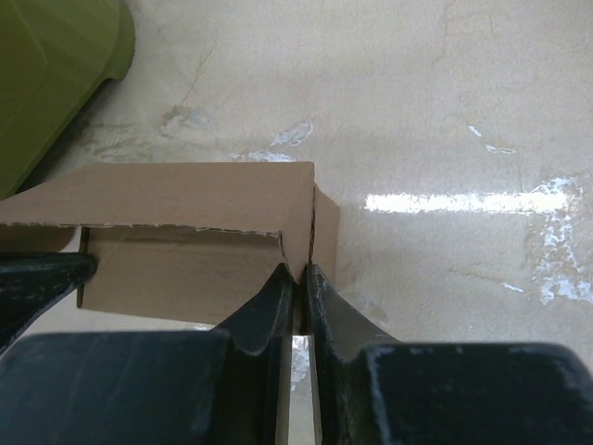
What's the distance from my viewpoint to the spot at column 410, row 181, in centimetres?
24
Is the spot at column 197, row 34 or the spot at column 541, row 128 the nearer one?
spot at column 541, row 128
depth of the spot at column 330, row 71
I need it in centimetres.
25
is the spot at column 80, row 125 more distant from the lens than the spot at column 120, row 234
yes
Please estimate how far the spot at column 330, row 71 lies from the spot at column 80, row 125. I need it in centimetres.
21
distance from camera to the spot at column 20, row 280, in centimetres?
14
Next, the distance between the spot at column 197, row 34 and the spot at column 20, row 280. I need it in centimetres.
22
